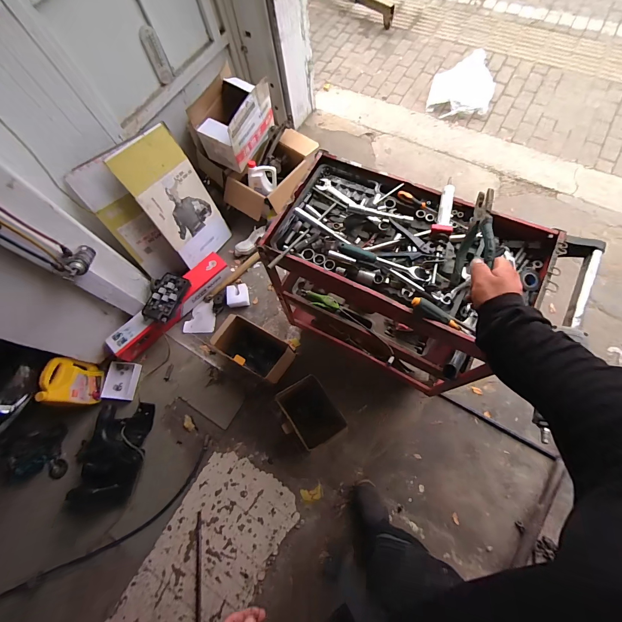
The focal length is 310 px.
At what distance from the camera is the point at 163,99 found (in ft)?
5.006

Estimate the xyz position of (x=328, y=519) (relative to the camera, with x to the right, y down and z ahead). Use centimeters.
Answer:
(7.4, 86.9, 130.9)

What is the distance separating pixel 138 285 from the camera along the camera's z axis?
1519 mm

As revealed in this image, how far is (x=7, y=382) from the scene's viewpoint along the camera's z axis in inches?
58.86

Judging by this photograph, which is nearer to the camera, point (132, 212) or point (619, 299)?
point (132, 212)

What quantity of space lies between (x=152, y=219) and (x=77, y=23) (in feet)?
2.320

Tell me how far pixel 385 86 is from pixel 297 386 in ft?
7.433

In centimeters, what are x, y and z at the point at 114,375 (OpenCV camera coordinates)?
(-96.4, 31.6, 154.1)

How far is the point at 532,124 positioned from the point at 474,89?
1.494 feet

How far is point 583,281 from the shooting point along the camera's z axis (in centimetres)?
75.4

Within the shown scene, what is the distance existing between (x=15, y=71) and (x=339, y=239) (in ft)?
3.907

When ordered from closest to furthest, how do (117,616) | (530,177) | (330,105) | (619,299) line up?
(117,616)
(619,299)
(530,177)
(330,105)

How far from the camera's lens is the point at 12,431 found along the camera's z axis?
1.421m

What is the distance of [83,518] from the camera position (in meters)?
1.311

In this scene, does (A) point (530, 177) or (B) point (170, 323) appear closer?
(B) point (170, 323)

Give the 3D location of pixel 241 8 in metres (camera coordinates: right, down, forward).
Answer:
(-0.346, -1.507, 1.569)

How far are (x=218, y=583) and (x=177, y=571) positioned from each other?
17.5 centimetres

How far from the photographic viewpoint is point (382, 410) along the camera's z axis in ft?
4.716

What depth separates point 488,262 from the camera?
1.847ft

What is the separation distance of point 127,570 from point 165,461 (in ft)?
1.347

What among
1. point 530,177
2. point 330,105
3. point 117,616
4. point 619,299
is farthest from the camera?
point 330,105

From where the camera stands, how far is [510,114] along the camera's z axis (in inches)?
82.03

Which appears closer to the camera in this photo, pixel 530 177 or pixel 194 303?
pixel 194 303
